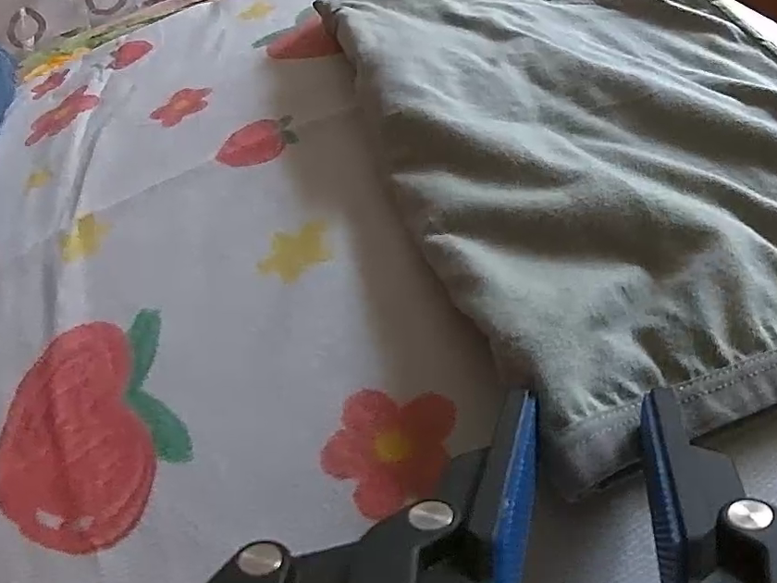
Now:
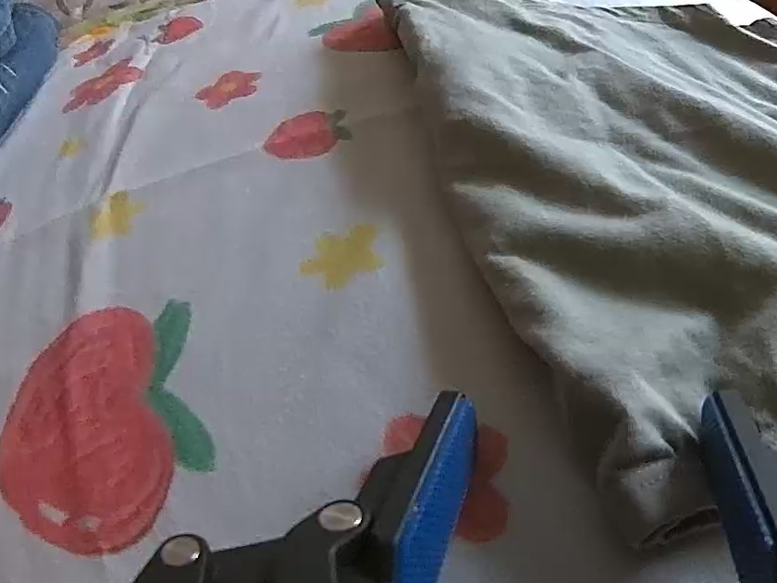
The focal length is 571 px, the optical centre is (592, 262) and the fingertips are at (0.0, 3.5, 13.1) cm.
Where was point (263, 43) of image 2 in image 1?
[211, 59]
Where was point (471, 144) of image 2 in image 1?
[408, 136]
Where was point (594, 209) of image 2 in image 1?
[522, 183]
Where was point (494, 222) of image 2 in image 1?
[431, 205]
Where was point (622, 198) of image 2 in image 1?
[549, 171]
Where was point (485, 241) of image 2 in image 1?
[423, 223]
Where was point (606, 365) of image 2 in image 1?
[538, 327]
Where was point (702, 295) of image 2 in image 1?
[629, 253]
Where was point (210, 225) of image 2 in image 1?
[172, 236]
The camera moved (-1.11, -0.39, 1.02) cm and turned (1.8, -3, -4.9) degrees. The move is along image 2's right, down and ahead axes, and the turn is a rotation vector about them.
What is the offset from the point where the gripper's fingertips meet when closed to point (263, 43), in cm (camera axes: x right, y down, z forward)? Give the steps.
Same point in image 1: (211, 59)
Lens distortion: too large to triangulate
Depth by eye: about 25.5 cm
Right of the camera: about -17.9 cm
Down from the camera: about -11.8 cm
From the fingertips = (right, down, depth) - fingertips = (-17.9, -11.8, 25.5) - (0.0, 3.5, 13.1) = (-17.9, -15.3, 12.4) cm
Between the fingers? no
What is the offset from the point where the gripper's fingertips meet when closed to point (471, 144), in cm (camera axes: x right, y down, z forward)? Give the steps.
Same point in image 1: (408, 136)
Lens distortion: too large to triangulate
Depth by eye: about 17.5 cm
Right of the camera = (x - centre x) * depth / focal length = (471 - 592) * 17.5 / 571 = -3.7 cm
Down from the camera = (y - centre y) * depth / focal length = (144 - 262) * 17.5 / 571 = -3.6 cm
From the fingertips = (right, down, depth) - fingertips = (-3.7, -3.6, 17.5) - (0.0, 3.5, 13.1) = (-3.7, -7.1, 4.4) cm
Between the fingers? no
